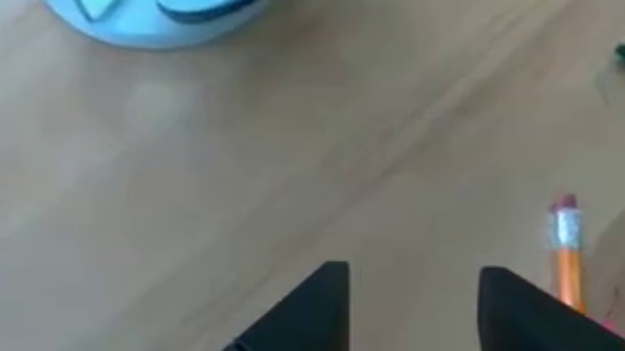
From the lens, the spot at pixel (154,98) is about 9.6 in away.
From where the picture was taken, the spot at pixel (474,316) is about 8.4 in away.
The spot at pixel (254,62) sits 9.8 in from the camera.
The spot at pixel (624,234) lies at roughly 8.8 in from the camera.
The distance of the spot at pixel (600,180) from the spot at pixel (154,98) is about 6.6 in.
The spot at pixel (596,304) lies at a distance from the spot at pixel (254,62) of about 6.0 in.
Straight-line distance, the spot at pixel (388,266) to the spot at pixel (474,316): 1.3 in.
